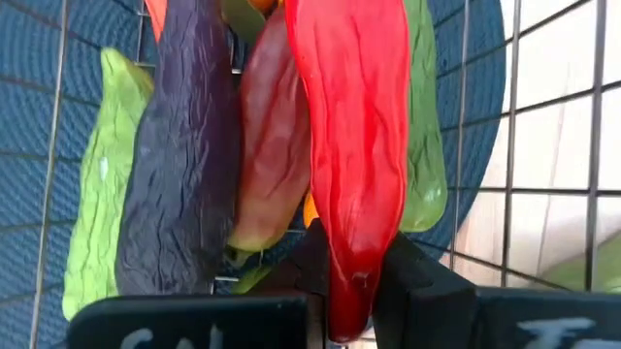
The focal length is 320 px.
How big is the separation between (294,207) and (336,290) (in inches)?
2.75

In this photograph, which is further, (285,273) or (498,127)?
(498,127)

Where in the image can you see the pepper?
[354, 145]

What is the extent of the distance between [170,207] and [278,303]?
0.089 meters

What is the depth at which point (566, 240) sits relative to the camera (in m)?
0.181

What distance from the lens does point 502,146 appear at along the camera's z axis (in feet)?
0.597

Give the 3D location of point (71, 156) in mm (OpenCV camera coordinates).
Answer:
(-136, -12, 174)

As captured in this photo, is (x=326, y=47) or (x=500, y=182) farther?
(x=500, y=182)

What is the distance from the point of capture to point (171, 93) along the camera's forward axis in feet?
0.355

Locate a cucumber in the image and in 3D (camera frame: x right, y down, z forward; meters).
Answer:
[97, 193], at (-0.095, 0.007, 0.136)

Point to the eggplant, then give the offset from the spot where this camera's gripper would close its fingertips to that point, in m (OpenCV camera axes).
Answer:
(184, 165), offset (-0.055, -0.023, -0.001)

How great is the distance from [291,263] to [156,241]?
6.6cm

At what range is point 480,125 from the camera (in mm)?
180

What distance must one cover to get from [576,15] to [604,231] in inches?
5.08

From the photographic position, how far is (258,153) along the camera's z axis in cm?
13.0

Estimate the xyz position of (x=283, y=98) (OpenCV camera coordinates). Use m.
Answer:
(-0.012, -0.032, 0.125)

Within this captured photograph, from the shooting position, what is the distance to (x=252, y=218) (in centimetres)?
13.8

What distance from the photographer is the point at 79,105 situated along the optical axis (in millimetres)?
174

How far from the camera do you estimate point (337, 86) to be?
8.1 centimetres

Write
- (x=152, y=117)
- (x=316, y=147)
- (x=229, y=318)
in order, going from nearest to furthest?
1. (x=229, y=318)
2. (x=316, y=147)
3. (x=152, y=117)
